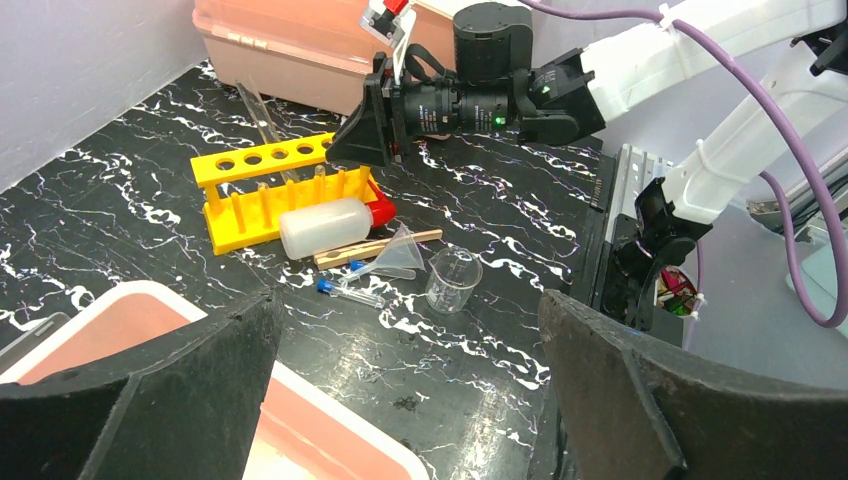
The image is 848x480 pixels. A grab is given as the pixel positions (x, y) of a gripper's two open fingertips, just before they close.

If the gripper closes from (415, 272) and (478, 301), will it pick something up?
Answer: Yes

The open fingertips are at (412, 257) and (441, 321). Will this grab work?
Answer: No

